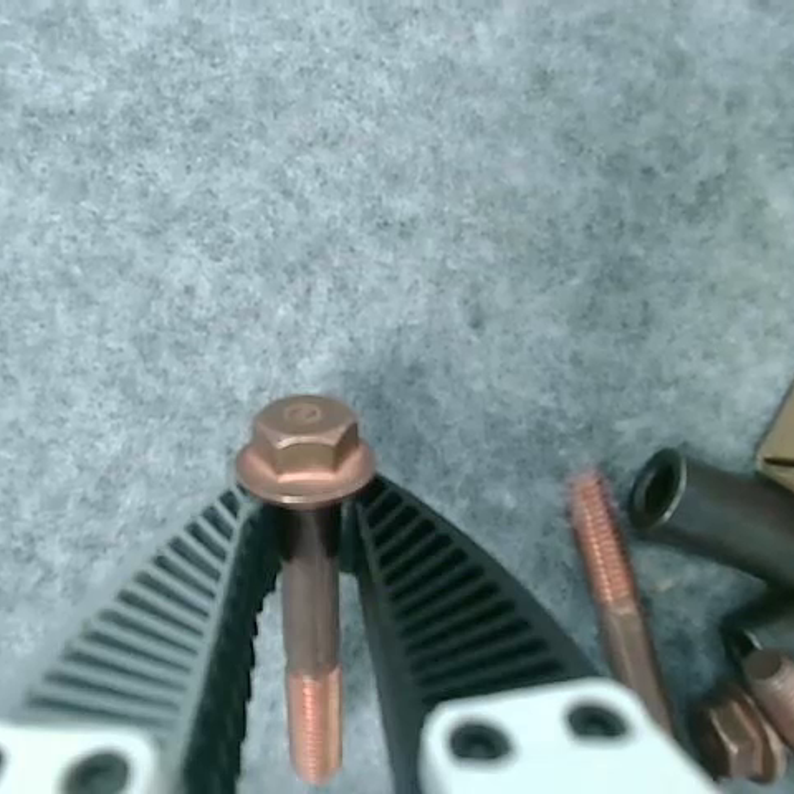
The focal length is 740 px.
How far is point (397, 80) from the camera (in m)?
0.16
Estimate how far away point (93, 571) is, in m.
0.15
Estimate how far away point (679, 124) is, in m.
0.16
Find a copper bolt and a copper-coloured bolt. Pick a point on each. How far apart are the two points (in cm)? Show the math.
Copper bolt: at (612, 586), depth ≈ 14.6 cm
Copper-coloured bolt: at (783, 690), depth ≈ 13.8 cm
Offset across the image ≈ 3.4 cm
Depth offset = 14.6 - 13.8 = 0.8 cm
Total distance = sqrt(offset across the image^2 + depth offset^2) = sqrt(3.4^2 + 0.8^2) = 3.5 cm
